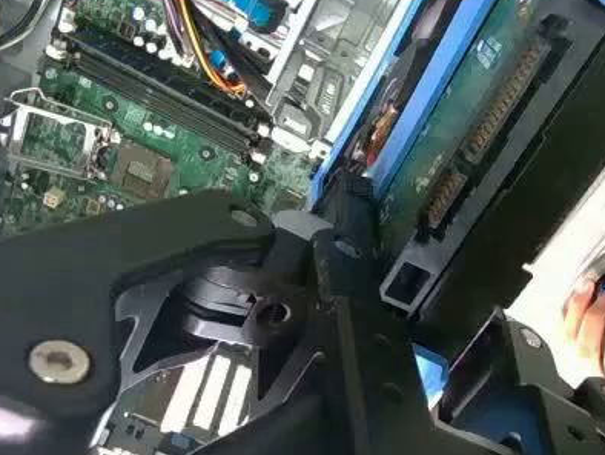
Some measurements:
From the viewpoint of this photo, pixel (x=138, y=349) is 0.10 meters away.
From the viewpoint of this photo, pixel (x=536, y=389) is 0.09 meters away.
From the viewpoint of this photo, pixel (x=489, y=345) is 0.12 meters away.
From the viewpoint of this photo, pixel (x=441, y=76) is 0.14 meters away.
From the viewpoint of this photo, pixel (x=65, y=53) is 0.43 meters away.
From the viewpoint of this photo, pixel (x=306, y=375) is 0.09 meters away.
